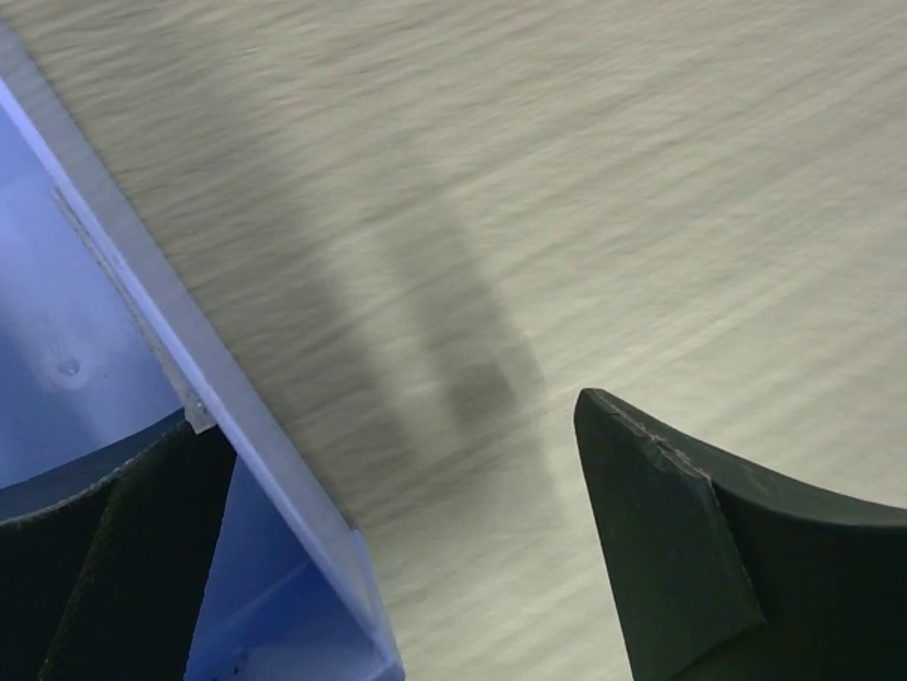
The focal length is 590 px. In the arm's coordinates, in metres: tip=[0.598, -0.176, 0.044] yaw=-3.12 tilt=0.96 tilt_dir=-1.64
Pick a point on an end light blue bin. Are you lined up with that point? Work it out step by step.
End light blue bin: at (51, 364)
Where the gripper would land if it went straight down: (405, 392)
Gap right in the image: about -0.096 m
Gap up in the image: about 0.008 m
Image right, in the arm's axes = (cos(yaw), sin(yaw)) = (cos(-3.12), sin(-3.12)) = (-1.000, -0.022)
Image up, in the arm's axes = (-sin(yaw), cos(yaw)) = (0.022, -1.000)
Move = gap right * image right + gap up * image up = -0.096 * (-1.000, -0.022) + 0.008 * (0.022, -1.000) = (0.096, -0.006) m
Target = tip + move = (0.598, -0.176) + (0.096, -0.006) = (0.694, -0.182) m
Distance to move = sqrt(0.096^2 + (-0.006)^2) = 0.096 m
Lined up (within 0.02 m)? 0.096 >= 0.02, so no
